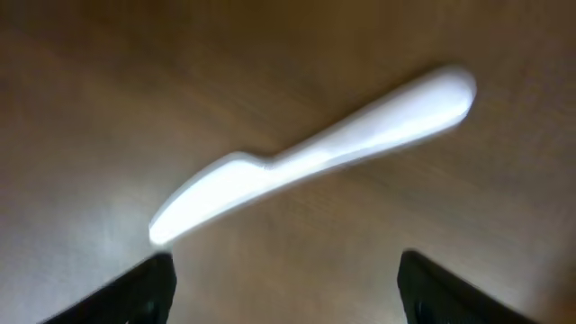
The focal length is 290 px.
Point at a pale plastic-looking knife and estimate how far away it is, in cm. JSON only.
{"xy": [425, 107], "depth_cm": 12.9}
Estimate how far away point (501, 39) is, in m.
0.12
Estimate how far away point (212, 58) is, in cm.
14.6
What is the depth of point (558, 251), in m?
0.13
